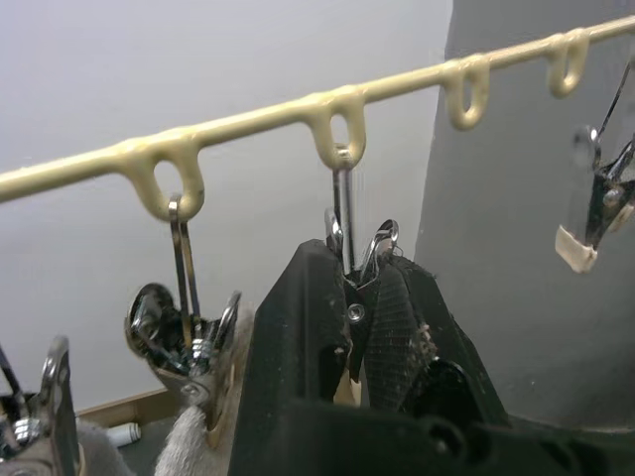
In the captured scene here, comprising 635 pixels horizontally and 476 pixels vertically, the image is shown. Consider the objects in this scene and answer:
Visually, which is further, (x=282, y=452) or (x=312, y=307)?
(x=312, y=307)

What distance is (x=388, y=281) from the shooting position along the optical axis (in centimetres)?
8.7

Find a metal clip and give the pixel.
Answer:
[344, 212]

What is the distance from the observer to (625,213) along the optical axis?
0.618ft

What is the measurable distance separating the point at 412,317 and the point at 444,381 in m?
0.01

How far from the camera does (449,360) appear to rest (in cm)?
6.4

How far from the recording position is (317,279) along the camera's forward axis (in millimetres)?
77

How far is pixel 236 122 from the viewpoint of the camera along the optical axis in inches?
3.95

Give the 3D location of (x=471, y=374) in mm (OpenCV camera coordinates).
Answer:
(26, 22, 64)

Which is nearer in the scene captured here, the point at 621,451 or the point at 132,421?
the point at 621,451

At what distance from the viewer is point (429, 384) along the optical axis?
0.07m

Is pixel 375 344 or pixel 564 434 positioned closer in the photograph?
pixel 564 434

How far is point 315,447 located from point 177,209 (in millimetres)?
79

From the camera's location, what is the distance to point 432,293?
79 mm

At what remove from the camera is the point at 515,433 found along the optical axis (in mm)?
54

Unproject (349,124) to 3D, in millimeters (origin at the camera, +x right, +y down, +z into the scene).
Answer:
(9, -31, 105)

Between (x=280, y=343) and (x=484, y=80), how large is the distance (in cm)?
10.6
